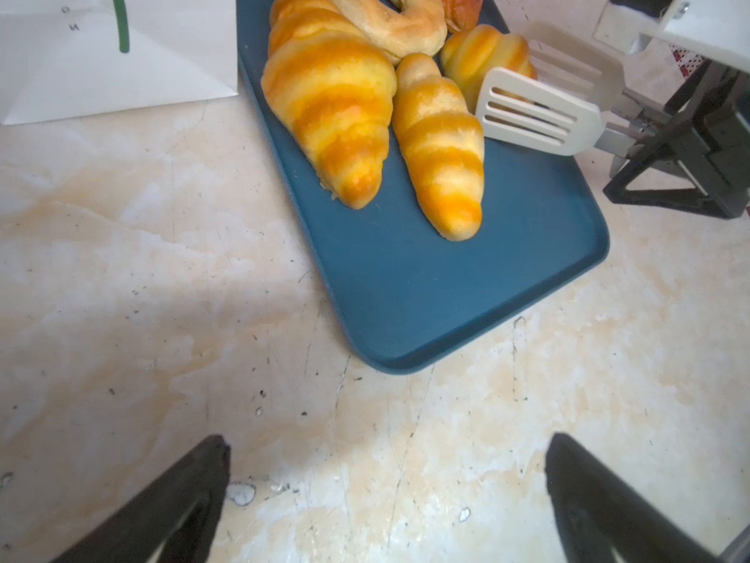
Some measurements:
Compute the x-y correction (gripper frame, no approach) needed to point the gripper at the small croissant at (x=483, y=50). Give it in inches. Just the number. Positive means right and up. 3.0, 4.5
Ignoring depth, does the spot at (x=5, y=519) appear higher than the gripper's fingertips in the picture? No.
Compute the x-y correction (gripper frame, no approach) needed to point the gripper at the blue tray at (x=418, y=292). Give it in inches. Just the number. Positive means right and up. 0.9, -0.9
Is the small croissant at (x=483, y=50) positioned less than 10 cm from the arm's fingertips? No.
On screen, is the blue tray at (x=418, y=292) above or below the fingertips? Above.
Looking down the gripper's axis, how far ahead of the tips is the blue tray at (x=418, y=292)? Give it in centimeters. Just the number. 12.5
